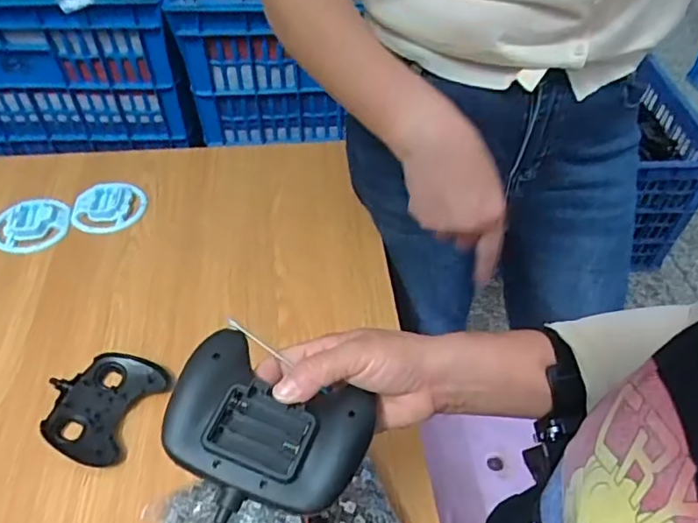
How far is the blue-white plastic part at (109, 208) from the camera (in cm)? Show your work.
Endpoints: (72, 208), (147, 208)
Actual span ≈ 9.9 cm
Span in the image = 147 - 72 = 75 px
Focal length ≈ 560 px
Depth = focal length · actual span / span in the image = 560 · 9.9 / 75 = 73.9 cm
